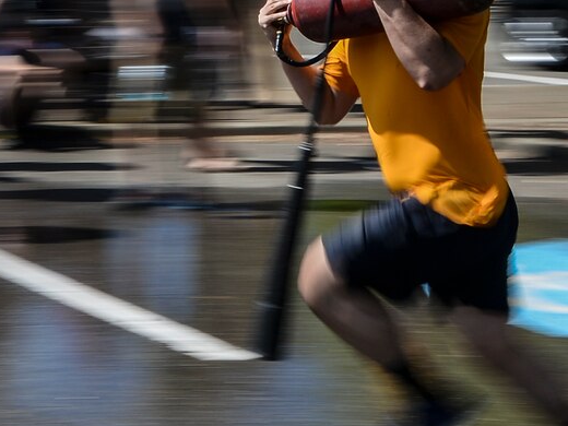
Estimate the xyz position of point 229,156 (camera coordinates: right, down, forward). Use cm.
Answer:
(-39, -41, 1159)

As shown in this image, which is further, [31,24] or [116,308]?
[31,24]

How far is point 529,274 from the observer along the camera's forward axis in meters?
7.65

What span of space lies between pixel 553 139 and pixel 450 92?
8.24 meters

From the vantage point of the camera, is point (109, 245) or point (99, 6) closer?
point (109, 245)

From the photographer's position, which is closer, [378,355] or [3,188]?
[378,355]

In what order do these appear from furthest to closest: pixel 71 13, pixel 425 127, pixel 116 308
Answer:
pixel 71 13
pixel 116 308
pixel 425 127

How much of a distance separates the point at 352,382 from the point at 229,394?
474 millimetres

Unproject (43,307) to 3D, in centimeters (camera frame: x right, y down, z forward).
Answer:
(-105, 41, 693)

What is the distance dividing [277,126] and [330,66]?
338 inches

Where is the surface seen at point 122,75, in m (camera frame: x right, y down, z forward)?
(-1.01, -0.86, 9.96)

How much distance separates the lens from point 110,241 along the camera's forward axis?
851 centimetres

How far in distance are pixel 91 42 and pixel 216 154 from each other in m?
1.97

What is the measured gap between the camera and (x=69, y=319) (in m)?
6.70

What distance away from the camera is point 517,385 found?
424 centimetres

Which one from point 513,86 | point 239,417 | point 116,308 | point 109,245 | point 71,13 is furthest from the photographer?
point 513,86

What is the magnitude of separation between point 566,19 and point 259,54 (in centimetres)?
447

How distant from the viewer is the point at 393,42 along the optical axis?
159 inches

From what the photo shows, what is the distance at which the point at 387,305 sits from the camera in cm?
686

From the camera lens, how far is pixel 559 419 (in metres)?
4.26

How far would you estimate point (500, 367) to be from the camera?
422 cm

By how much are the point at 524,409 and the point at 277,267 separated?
780mm

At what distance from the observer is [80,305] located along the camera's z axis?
22.9 ft
